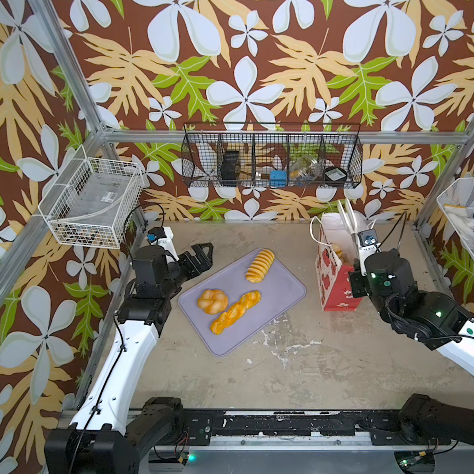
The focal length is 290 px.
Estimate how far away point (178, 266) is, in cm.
67.6
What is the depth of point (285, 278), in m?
1.056
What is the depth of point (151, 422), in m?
0.562
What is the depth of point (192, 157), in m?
0.997
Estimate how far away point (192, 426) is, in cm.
75.3
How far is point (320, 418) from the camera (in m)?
0.775
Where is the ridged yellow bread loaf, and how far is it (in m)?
(257, 269), 1.032 m
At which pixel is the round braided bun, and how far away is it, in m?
(211, 302), 0.959 m
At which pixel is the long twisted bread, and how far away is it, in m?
(248, 299), 0.976 m
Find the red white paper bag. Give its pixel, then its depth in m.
(335, 256), 0.795 m
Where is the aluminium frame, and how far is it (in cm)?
(16, 260), 59.6 cm
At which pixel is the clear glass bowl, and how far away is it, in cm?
(306, 169), 97.8 cm
